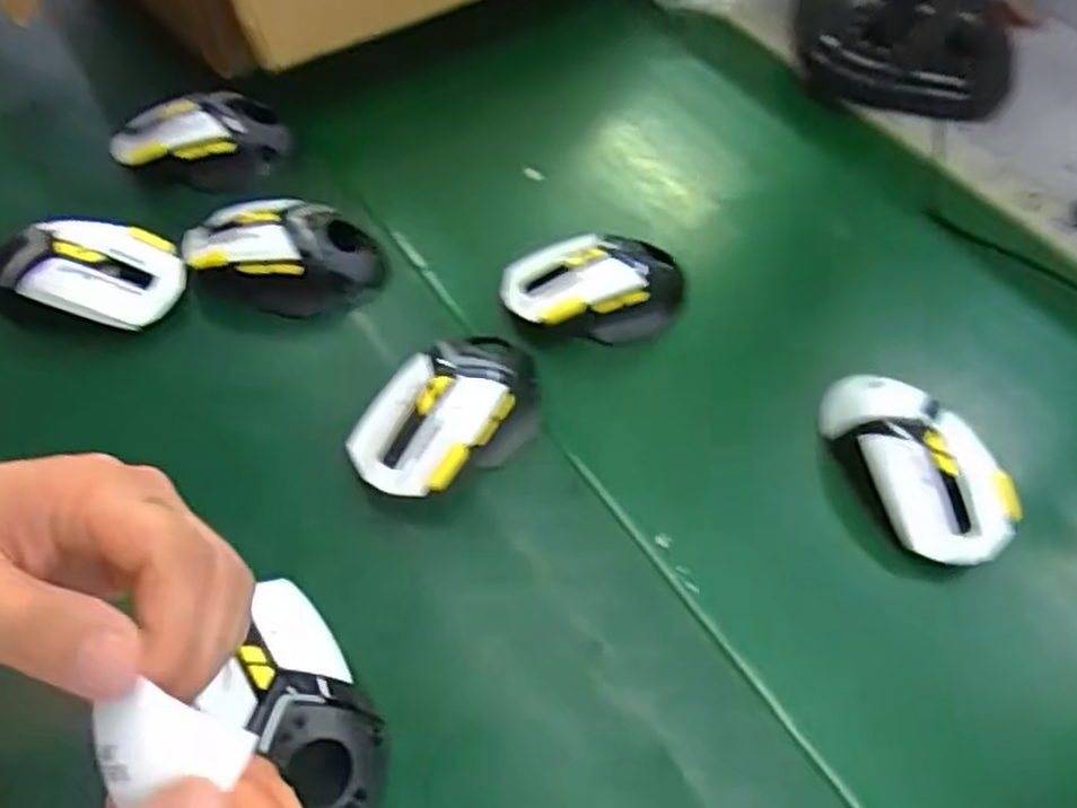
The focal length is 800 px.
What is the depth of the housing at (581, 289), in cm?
51.0
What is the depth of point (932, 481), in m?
0.422
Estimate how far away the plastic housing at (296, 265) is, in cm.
50.0
